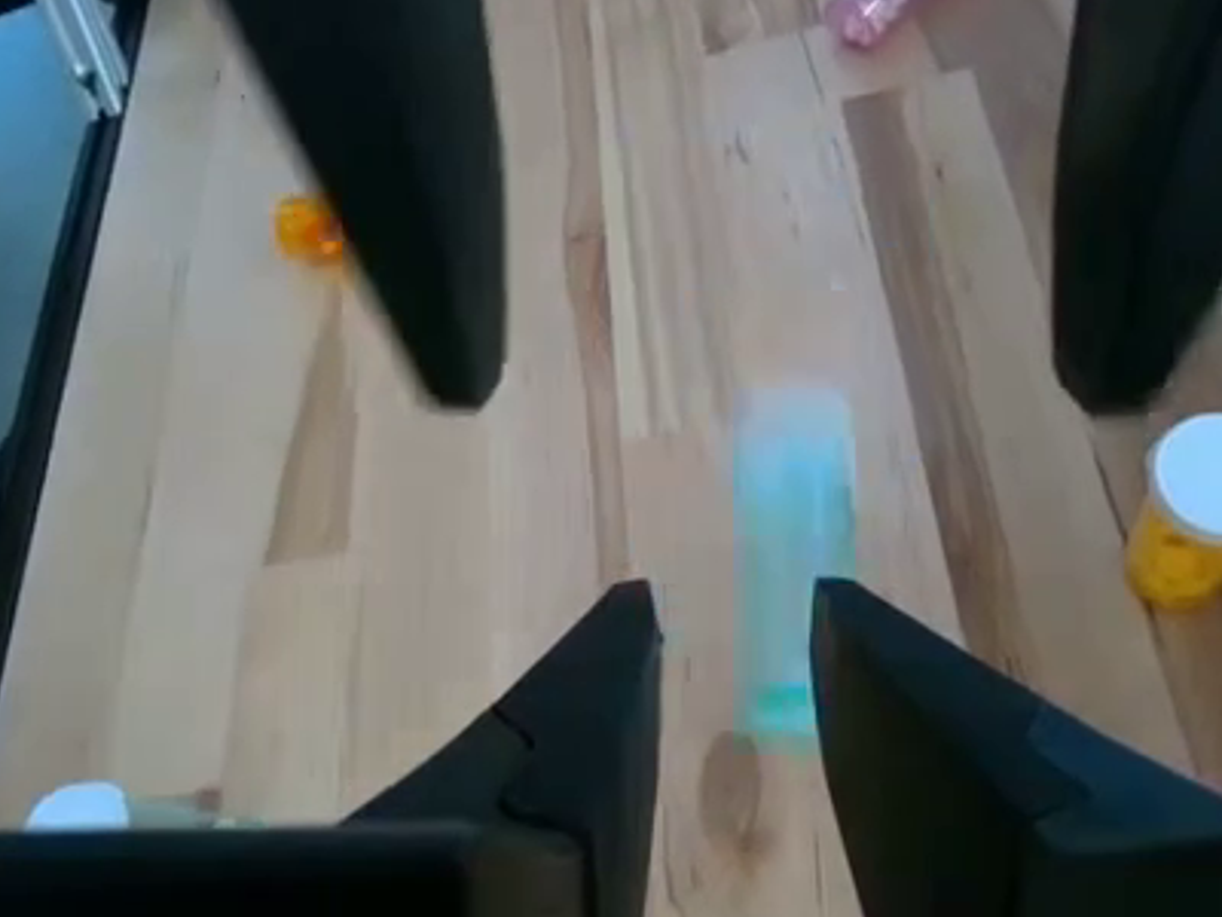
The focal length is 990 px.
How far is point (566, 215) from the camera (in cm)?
35.0
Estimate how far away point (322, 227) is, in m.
0.366
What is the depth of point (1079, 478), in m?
0.261
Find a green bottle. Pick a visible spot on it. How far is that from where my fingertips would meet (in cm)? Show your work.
Where the fingertips would meet: pixel (751, 619), depth ≈ 10.9 cm
Green bottle: pixel (795, 524), depth ≈ 27.8 cm
Forward = object depth - fingertip depth = 27.8 - 10.9 = 16.9 cm
Right of the fingertips ≈ 2.9 cm
Down from the fingertips ≈ 0.2 cm
Distance = √(forward² + right² + down²) = √(16.9² + 2.9² + 0.2²) = 17.1 cm
